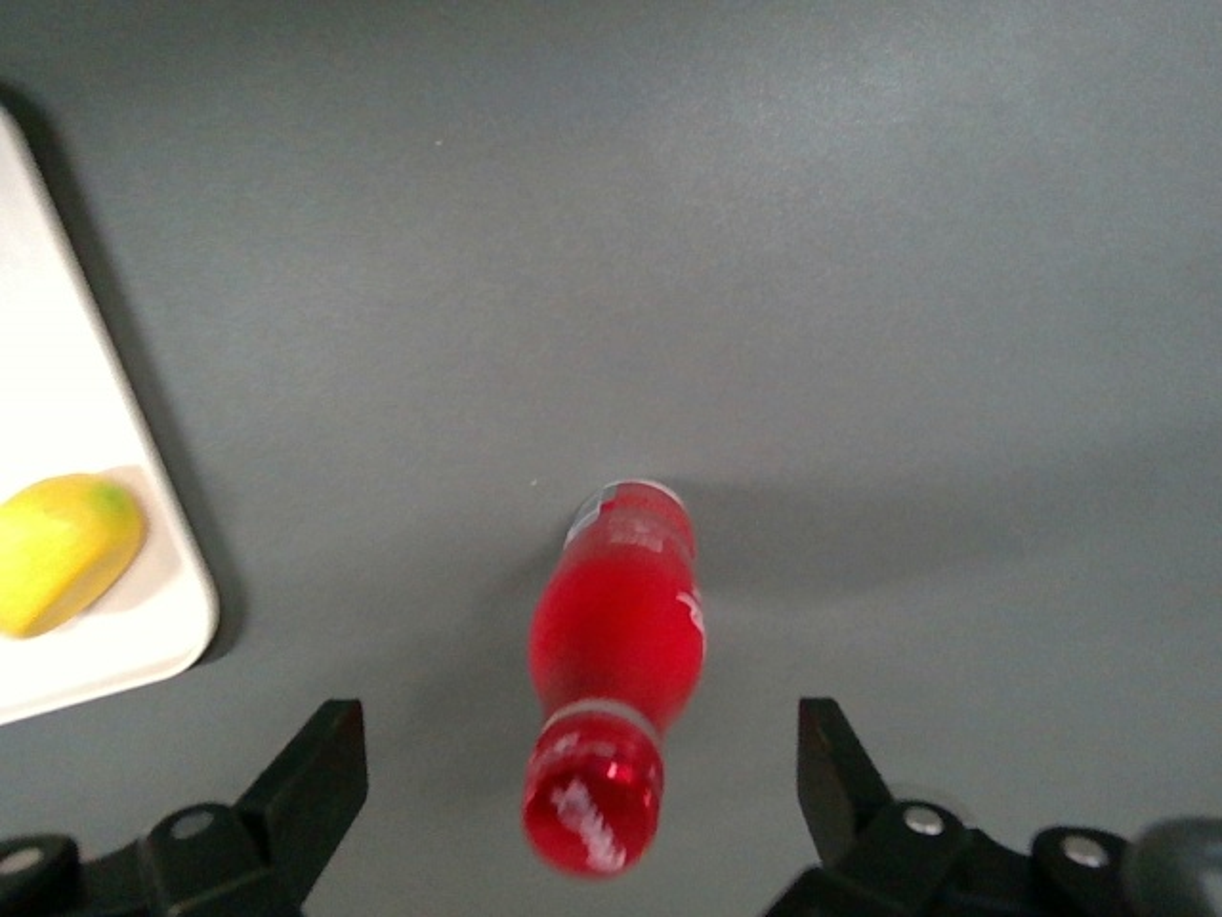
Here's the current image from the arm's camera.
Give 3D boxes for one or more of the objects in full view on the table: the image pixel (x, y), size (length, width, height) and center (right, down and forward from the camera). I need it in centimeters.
1. red bottle: [617, 635]; [4.4, 3.8, 18.1]; [0.4, 4.0, 22.2] cm

